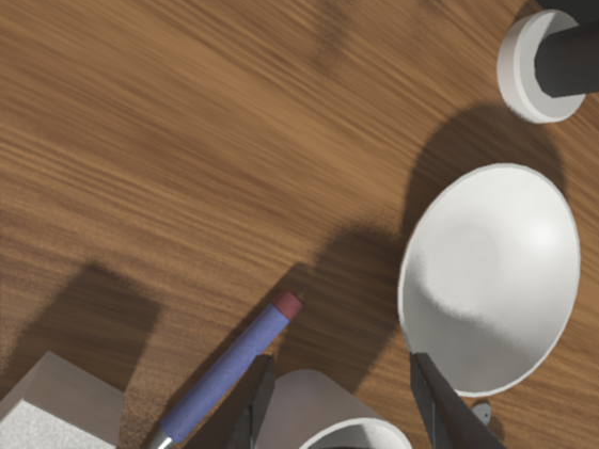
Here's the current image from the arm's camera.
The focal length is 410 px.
Question: How far apart are the jaw tips and the bowl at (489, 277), in cm? A rough figure will do.
Answer: 23cm

Question: How far away along the pointing direction is the marker from the gripper fingertips, in cm? A rough figure will do.
Answer: 10cm

Question: What's the hand-relative offset to the cube, in cm? A rough figure will do.
Answer: 13cm to the left / 3cm down / 4cm forward

Question: What up/down adjustment of the end effector, in its own frame, centers it on the marker, in cm? A rough figure will do.
Answer: 4cm down

